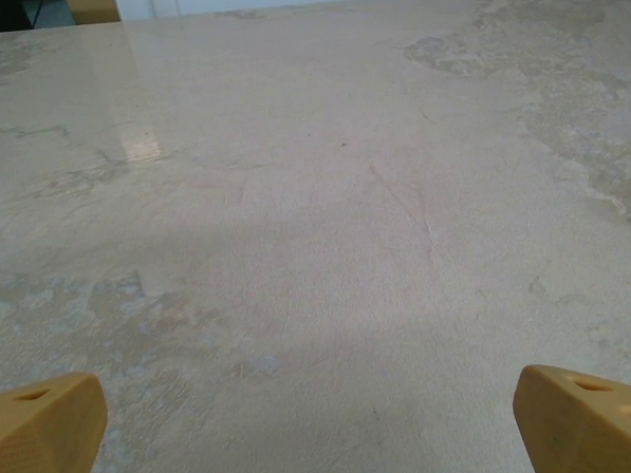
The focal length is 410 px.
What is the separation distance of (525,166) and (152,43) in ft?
1.108

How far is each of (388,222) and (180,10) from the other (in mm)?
382

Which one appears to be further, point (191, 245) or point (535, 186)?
point (535, 186)

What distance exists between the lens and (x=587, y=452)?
0.236 ft

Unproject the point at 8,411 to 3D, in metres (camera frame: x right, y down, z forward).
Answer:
(-0.055, 0.031, 0.071)

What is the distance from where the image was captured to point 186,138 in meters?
0.278

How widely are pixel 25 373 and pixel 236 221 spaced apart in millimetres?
118

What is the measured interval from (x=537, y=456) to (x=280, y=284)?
0.131 meters

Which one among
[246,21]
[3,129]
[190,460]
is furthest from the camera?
[246,21]

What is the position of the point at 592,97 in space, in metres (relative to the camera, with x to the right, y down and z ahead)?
(0.214, -0.108, 0.323)

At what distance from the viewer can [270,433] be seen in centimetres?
15.4

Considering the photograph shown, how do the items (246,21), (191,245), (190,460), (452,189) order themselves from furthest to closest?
(246,21) > (452,189) > (191,245) > (190,460)

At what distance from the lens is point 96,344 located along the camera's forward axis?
17.6 centimetres

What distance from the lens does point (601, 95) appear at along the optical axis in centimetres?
32.5

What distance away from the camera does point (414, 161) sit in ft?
0.871

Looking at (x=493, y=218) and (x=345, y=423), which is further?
(x=493, y=218)

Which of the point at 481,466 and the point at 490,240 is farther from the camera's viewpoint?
the point at 490,240

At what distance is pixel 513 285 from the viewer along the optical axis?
0.202 meters

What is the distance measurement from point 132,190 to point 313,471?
0.183 m

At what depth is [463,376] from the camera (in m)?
0.170

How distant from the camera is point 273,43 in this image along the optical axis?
15.03 inches

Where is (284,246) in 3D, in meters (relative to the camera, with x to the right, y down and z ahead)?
(-0.016, 0.005, 0.216)

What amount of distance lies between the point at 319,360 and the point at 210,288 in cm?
6.3
